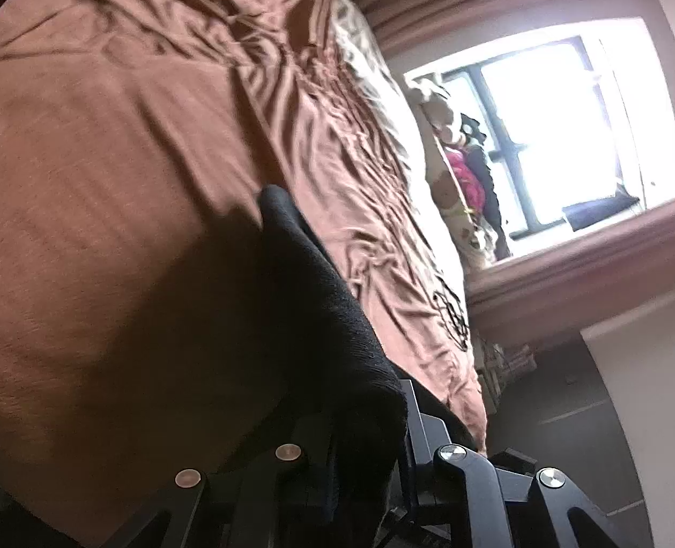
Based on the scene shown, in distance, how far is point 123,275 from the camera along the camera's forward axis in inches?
6.76

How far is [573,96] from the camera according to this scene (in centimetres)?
184.3

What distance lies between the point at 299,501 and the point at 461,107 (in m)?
2.686

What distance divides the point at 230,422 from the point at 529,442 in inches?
75.70

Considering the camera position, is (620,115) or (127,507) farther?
(620,115)

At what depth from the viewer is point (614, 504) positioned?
867 millimetres

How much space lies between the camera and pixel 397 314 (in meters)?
0.613

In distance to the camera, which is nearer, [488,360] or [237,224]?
[237,224]

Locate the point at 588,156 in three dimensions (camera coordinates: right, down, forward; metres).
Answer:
(2.051, -1.047, 2.038)

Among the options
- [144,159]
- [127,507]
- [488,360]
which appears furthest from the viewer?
[488,360]

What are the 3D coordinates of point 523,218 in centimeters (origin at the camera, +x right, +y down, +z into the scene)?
(156.6, -50.8, 247.9)

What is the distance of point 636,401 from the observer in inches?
47.52

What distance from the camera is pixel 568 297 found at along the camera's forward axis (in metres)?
1.656

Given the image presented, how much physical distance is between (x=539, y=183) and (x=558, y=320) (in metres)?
1.221

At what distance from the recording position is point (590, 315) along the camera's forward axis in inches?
67.10

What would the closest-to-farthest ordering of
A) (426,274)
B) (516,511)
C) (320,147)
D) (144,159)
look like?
(516,511) < (144,159) < (320,147) < (426,274)

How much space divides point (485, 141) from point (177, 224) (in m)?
2.361

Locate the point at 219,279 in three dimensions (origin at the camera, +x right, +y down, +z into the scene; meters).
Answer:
(-0.094, 0.003, 0.252)

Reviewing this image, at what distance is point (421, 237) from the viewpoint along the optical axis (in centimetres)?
101.1

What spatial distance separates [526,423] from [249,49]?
2.118m

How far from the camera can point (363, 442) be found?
0.286 feet

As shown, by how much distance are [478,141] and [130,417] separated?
2.452 meters

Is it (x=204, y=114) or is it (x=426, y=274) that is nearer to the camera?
(x=204, y=114)
